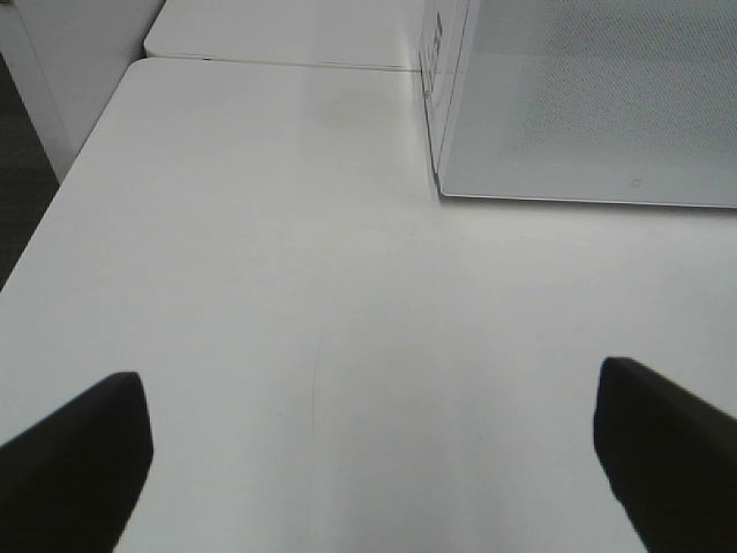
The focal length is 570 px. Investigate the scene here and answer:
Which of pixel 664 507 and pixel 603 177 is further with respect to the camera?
pixel 603 177

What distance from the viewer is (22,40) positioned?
450 millimetres

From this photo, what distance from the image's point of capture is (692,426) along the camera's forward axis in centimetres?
9.1

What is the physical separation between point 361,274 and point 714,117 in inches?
11.98

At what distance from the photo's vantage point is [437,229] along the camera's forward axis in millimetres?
497

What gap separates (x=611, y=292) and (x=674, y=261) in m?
0.073

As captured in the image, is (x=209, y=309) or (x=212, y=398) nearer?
(x=212, y=398)

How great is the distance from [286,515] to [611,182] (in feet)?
1.235

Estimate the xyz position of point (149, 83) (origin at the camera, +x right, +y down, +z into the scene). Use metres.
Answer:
(-0.239, -0.211, 0.617)

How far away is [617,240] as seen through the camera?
0.497 metres

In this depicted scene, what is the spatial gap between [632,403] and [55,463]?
98 millimetres

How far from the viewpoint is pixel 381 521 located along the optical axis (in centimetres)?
33.7

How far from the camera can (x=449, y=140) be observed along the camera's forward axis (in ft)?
1.544

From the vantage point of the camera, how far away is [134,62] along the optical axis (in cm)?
64.1

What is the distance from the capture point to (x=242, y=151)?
0.551 m

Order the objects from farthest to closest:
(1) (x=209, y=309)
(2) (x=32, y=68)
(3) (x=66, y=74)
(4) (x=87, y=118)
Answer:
(4) (x=87, y=118) > (3) (x=66, y=74) > (2) (x=32, y=68) > (1) (x=209, y=309)

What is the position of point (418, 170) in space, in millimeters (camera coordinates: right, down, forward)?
(48, -103, 547)

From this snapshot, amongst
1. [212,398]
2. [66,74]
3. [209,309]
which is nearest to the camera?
[212,398]

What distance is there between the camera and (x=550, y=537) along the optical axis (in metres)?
0.337

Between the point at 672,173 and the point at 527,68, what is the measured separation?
17.8 centimetres

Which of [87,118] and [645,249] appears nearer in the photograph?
[645,249]

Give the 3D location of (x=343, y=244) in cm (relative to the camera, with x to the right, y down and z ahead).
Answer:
(-2.1, -2.7, 47.8)

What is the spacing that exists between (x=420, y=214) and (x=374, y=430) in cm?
20.9
